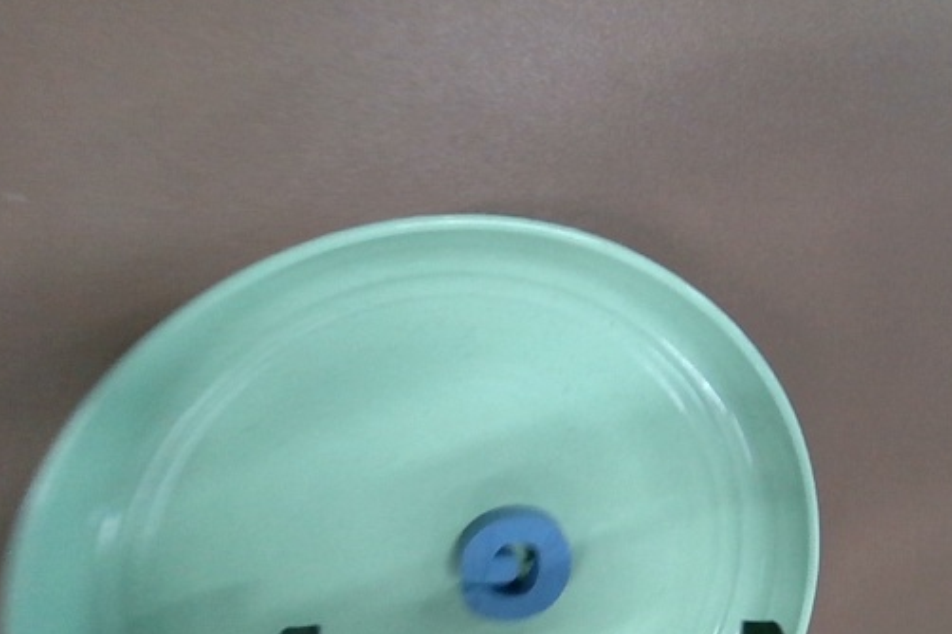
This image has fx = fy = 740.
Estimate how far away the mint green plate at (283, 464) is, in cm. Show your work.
Physical size ~ 19.0 cm
Opposite edges: (21, 520), (814, 520)
Apparent size = 814 - 21 = 793 px
Depth = focal length * physical size / apparent size = 740 * 19.0 / 793 = 17.7 cm
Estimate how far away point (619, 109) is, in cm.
19.2
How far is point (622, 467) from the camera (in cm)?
21.0
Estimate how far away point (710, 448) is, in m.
0.212
